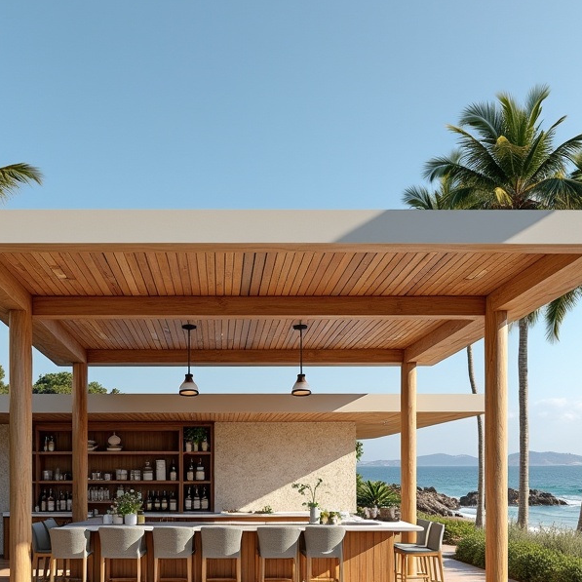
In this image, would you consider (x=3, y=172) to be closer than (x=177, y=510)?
No

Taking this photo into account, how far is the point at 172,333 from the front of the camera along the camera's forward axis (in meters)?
11.0

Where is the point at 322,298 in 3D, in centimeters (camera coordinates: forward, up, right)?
(914, -9, 33)

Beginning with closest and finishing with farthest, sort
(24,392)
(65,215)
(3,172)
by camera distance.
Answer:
(65,215) → (24,392) → (3,172)

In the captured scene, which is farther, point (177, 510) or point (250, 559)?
point (177, 510)

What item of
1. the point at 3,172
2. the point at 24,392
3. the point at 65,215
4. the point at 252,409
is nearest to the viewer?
the point at 65,215

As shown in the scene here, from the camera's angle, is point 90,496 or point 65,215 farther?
point 90,496

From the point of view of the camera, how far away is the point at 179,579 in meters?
9.48

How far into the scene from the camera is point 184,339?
38.0ft

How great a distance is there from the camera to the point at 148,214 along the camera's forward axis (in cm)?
662

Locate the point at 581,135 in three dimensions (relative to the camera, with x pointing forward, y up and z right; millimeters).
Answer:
(18872, 3301, 6172)

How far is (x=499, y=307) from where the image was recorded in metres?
8.67

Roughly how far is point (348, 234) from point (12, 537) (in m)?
4.41

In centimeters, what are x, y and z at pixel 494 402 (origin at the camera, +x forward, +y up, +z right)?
(842, -109, 198)

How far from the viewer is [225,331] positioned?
10952 mm

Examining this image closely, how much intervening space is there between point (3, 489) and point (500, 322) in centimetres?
973

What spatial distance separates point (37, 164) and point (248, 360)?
32.5 feet

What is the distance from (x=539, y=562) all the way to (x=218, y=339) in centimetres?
517

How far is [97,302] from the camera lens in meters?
8.93

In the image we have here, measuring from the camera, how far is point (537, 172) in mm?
19656

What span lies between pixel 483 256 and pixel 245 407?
23.0ft

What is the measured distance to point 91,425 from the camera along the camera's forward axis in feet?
47.6

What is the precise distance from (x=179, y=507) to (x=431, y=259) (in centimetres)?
893
